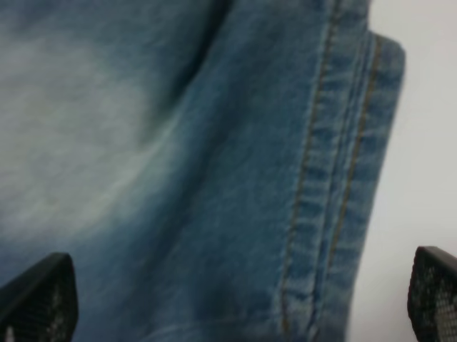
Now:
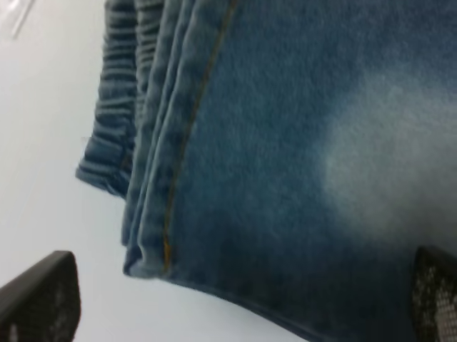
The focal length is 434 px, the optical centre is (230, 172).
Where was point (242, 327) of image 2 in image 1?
out of view
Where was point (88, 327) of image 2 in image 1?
out of view
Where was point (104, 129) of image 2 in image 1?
out of view
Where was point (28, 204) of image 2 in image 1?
out of view
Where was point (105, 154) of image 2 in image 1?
out of view
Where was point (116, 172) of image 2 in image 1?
out of view
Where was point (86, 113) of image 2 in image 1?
out of view
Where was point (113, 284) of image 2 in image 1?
out of view
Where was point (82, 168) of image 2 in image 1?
out of view
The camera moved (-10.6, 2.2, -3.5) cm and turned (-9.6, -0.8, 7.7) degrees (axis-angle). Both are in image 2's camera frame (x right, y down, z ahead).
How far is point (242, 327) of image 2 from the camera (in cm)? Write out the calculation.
Match in image 1: out of view, so can't triangulate
Estimated depth ≈ 28.4 cm
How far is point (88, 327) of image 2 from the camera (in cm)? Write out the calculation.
Match in image 1: out of view, so can't triangulate
Estimated depth ≈ 26.9 cm
